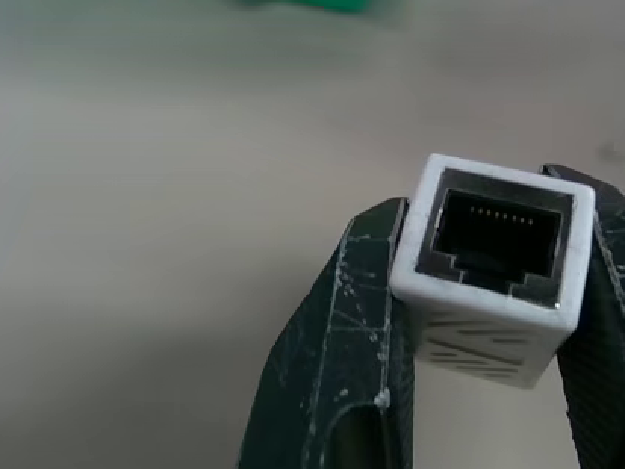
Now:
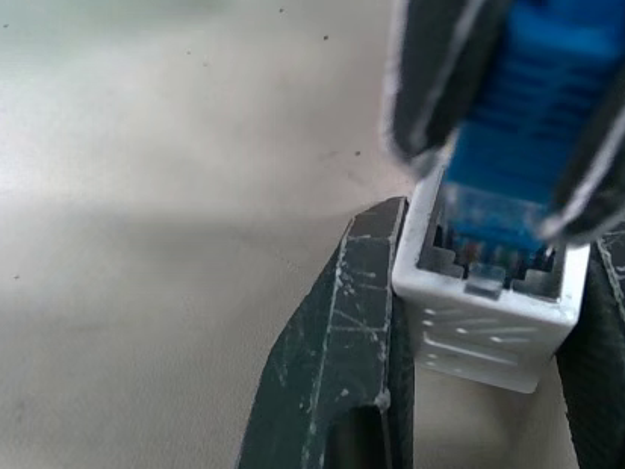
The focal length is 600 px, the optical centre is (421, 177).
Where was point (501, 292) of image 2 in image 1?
moved
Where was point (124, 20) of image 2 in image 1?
[303, 73]
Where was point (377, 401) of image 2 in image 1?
on the gripper
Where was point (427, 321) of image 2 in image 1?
on the gripper
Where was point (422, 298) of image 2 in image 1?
on the gripper
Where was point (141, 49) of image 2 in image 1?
[315, 93]
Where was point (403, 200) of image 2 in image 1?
on the gripper
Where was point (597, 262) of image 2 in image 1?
on the gripper
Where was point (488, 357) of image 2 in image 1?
on the gripper
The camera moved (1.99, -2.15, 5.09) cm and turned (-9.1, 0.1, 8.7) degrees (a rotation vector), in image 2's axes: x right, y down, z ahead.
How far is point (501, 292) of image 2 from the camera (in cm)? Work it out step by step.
In image 1: it moved, so can't triangulate
Estimated depth ≈ 6.8 cm
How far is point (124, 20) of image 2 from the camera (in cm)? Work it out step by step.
In image 1: (303, 73)
Lens distortion: small
Corrected for the turn = (303, 73) rotated by (9.1, -0.1, -8.7) degrees = (275, -8)
Parallax in x = 275 - 124 = 151 px
Pixels from centre = 275 - 421 = -146 px
Depth = (focal length * move right - pixels from centre * move ahead) / parallax = (600 * 1.99 - (-146) * 5.09) / 151 = (1194 - (-743.14)) / 151 = 1937.14 / 151 = 12.8 cm
